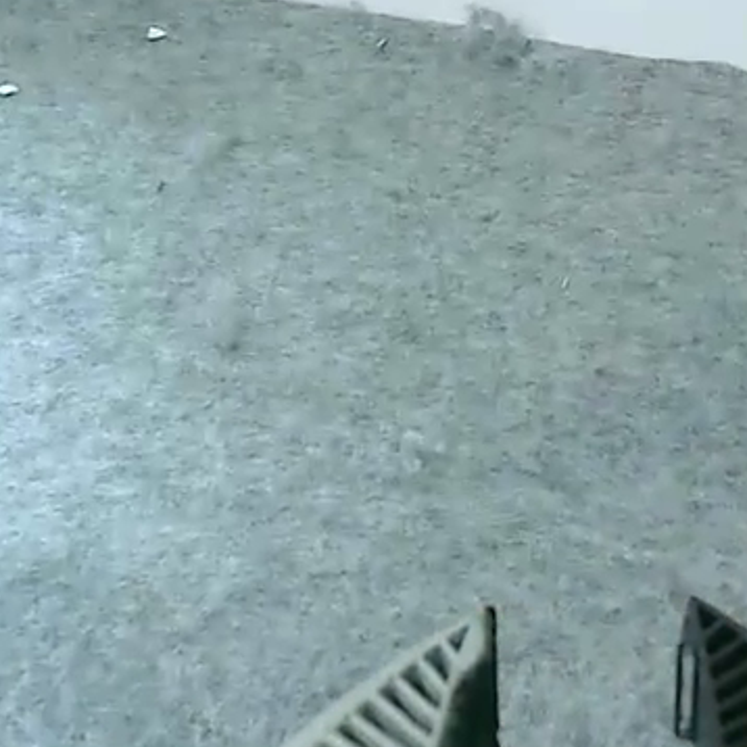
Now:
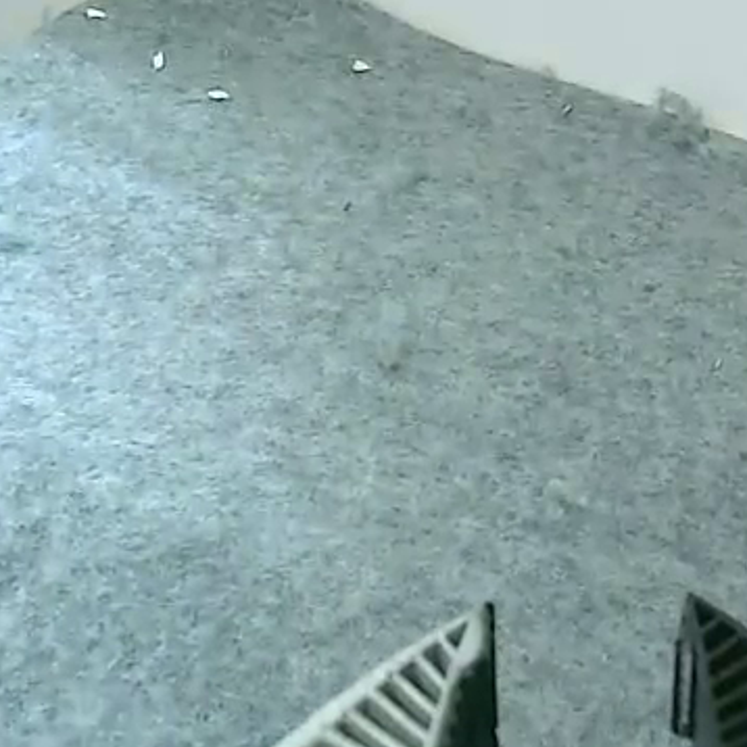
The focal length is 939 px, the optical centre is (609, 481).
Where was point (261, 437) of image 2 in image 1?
[101, 442]
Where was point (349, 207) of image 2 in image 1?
[163, 187]
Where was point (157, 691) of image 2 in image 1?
[28, 720]
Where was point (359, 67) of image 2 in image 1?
[155, 35]
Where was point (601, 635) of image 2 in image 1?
[473, 578]
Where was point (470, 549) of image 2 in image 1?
[331, 518]
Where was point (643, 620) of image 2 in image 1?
[514, 556]
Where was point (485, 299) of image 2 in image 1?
[319, 258]
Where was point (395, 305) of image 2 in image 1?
[225, 281]
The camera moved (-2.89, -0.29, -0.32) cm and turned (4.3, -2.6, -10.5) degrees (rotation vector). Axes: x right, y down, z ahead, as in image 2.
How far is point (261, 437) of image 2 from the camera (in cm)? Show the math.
Same point in image 1: (101, 442)
Lens distortion: small
With the camera's turn undone = (101, 442) rotated by (-4.3, 2.6, 10.5) degrees = (165, 427)
Disparity in x = 165 - 261 = -96 px
Pixels from centre = 165 - 609 = -444 px
Depth = (focal length * move right - pixels from centre * move ahead) / disparity = (939 * (-2.89) - (-444) * (-0.32)) / (-96) = (-2713.71 - 142.08) / (-96) = -2855.79 / (-96) = 29.7 cm
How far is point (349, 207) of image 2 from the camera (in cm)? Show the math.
Same point in image 1: (163, 187)
Lens distortion: small
With the camera's turn undone = (163, 187) rotated by (-4.3, 2.6, 10.5) degrees = (275, 198)
Disparity in x = 275 - 349 = -74 px
Pixels from centre = 275 - 609 = -334 px
Depth = (focal length * move right - pixels from centre * move ahead) / disparity = (939 * (-2.89) - (-334) * (-0.32)) / (-74) = (-2713.71 - 106.88) / (-74) = -2820.59 / (-74) = 38.1 cm
